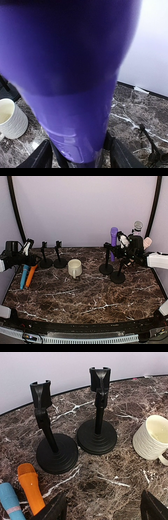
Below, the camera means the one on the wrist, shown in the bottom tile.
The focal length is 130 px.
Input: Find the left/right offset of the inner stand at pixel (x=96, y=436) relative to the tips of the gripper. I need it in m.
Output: About 0.016 m left.
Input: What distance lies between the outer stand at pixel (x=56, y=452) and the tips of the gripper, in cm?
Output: About 22.3 cm.
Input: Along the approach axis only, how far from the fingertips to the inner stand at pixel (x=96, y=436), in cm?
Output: 23.4 cm in the pointing direction.
